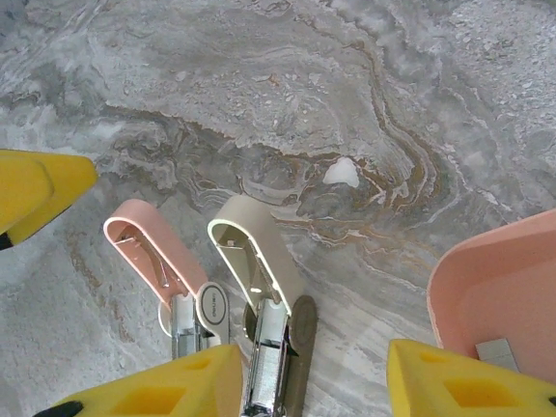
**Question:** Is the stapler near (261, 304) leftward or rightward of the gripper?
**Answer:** left

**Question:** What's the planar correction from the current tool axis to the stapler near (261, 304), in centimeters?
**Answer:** left: 2.4 centimeters, then down: 4.1 centimeters

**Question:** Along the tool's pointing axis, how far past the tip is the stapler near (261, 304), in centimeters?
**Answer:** roughly 7.4 centimeters

